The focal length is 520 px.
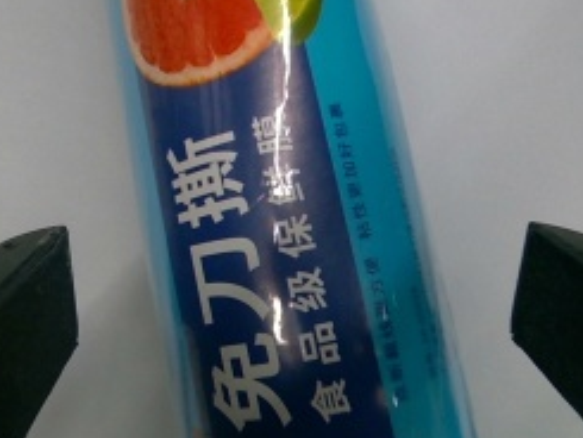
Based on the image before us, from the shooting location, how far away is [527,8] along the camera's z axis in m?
0.16

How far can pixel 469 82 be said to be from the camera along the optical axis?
158 millimetres

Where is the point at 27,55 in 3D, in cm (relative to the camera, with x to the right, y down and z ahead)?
(-7.3, -4.5, 13.7)

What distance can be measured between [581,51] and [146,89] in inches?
5.44

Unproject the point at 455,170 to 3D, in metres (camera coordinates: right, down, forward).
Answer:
(0.047, -0.014, 0.154)

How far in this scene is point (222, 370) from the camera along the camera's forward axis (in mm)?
86

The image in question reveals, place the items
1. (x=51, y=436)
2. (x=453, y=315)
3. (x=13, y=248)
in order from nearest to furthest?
(x=13, y=248) → (x=51, y=436) → (x=453, y=315)

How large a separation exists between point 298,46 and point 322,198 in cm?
2.7

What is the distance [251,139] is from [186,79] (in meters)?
0.02

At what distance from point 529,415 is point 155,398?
103mm

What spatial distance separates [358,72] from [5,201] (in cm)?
9.9

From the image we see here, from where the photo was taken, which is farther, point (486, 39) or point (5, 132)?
point (486, 39)

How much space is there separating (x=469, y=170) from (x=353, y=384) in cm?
9.3

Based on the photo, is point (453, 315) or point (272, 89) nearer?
point (272, 89)

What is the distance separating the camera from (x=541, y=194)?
0.518 ft

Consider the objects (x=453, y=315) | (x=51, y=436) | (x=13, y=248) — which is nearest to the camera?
(x=13, y=248)

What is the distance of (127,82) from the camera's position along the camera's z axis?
0.10 metres

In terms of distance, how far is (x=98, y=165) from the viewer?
137 millimetres

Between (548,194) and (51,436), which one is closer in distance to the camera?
(51,436)

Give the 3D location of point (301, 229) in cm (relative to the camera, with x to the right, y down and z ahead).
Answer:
(0.1, 0.2, 8.5)

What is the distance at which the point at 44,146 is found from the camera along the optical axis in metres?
0.14

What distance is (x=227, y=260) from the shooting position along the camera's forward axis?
8.6 centimetres

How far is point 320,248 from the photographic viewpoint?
0.09 meters
